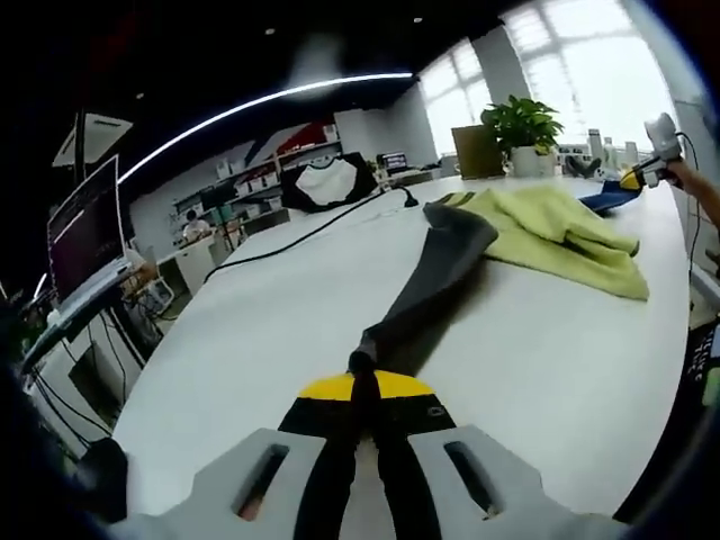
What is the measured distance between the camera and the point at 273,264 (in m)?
0.41

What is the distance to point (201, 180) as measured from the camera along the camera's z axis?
4107 mm

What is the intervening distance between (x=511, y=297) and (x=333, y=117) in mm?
5611

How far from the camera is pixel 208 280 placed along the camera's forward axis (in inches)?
17.97

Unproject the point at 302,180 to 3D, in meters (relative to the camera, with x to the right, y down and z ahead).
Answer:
(-0.332, -0.435, 1.101)

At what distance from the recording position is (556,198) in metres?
0.21

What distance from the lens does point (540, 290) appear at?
0.15 metres

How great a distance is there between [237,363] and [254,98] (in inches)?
162.09

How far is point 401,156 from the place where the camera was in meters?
3.25

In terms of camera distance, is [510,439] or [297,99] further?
[297,99]

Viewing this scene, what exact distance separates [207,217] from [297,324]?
179.07 inches

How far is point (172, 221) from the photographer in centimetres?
396.8

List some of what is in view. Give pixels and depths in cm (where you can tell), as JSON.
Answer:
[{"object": "black cable", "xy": [315, 232]}, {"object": "dark grey sleeve", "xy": [433, 281]}, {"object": "monitor", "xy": [84, 232]}, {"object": "white desk", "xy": [259, 338], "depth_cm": 19.4}]

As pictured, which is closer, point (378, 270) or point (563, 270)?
point (563, 270)

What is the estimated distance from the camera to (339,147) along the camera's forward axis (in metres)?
4.68

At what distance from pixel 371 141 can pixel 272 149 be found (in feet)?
7.33

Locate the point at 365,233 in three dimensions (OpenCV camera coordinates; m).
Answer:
(-0.006, -0.064, 0.441)

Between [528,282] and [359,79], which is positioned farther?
[359,79]
